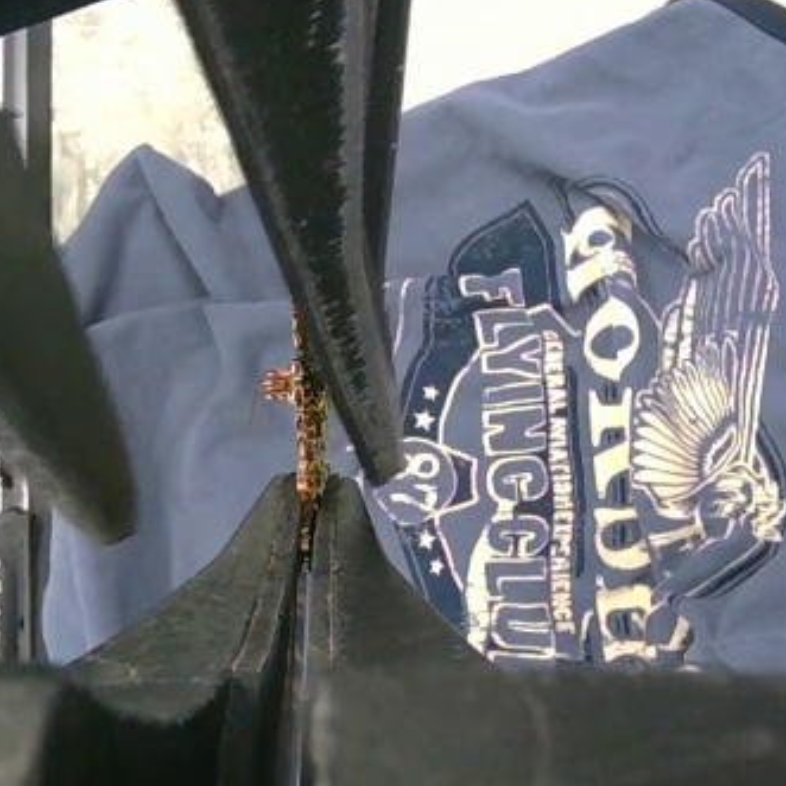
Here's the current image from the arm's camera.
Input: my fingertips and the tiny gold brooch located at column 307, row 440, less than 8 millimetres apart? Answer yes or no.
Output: no
